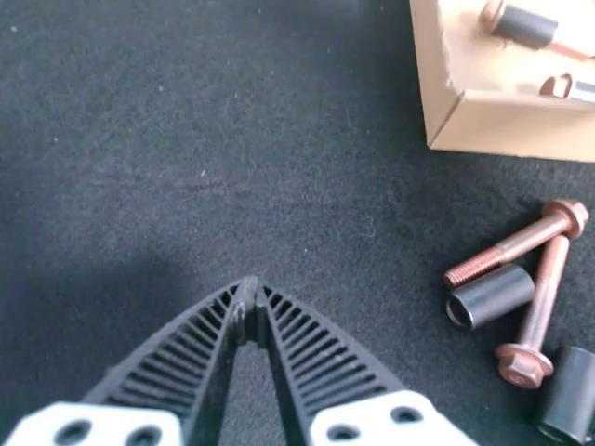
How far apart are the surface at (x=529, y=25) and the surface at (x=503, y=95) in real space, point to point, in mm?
92

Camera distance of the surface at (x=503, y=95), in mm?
182

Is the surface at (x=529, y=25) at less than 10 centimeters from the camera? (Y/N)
N

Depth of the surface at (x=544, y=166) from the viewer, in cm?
21.4

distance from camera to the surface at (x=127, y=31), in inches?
9.3

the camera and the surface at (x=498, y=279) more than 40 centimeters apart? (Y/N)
N

